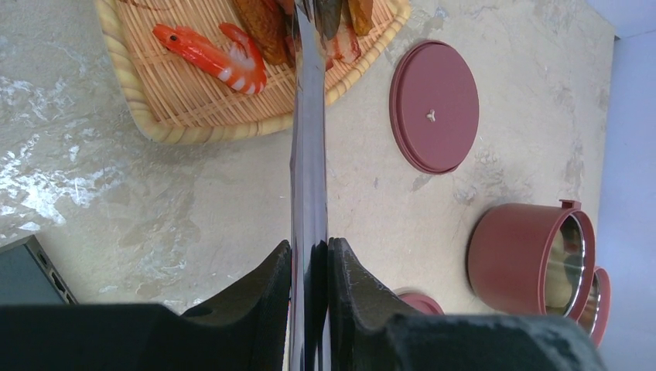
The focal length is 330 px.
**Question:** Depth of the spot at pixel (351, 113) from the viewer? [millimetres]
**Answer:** Close to 307 mm.

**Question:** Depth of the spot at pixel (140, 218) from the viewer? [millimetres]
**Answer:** Close to 215 mm.

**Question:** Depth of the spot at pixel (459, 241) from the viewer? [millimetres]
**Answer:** Close to 417 mm.

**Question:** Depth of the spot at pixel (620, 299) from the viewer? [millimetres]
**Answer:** Close to 710 mm.

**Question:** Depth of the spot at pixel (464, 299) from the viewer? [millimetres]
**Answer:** Close to 433 mm.

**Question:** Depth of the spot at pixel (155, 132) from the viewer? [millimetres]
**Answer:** Close to 177 mm.

